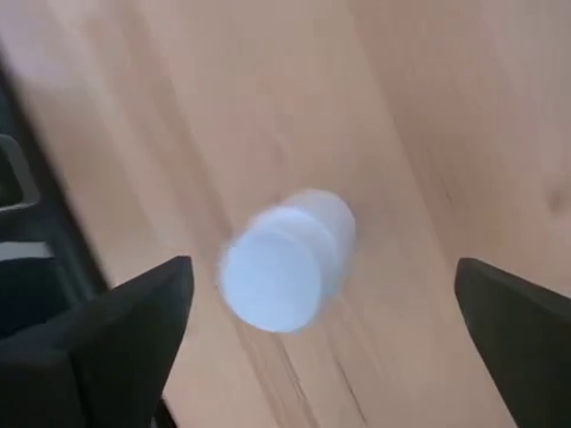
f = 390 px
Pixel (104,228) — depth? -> 23.4 cm.
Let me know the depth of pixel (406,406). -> 19.7 cm.
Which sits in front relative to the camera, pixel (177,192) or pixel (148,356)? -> Pixel (148,356).
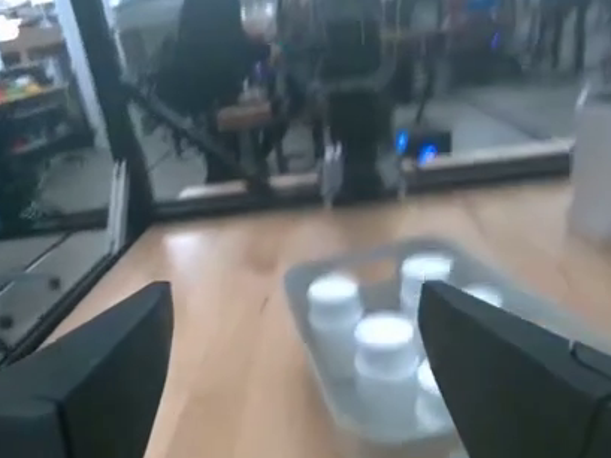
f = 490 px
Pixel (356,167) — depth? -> 73.6 cm.
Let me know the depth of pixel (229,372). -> 40.0 cm.
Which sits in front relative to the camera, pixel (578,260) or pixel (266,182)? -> Pixel (578,260).
